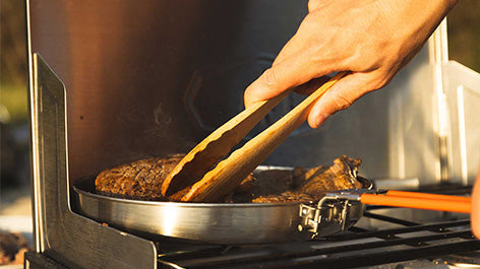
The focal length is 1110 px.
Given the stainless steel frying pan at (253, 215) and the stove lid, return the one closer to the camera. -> The stainless steel frying pan.
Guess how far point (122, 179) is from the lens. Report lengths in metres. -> 1.057 metres.
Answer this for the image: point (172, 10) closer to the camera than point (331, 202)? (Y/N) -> N.
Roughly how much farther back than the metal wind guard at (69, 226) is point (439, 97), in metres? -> 0.422 metres.
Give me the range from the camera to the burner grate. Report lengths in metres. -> 0.926 metres.
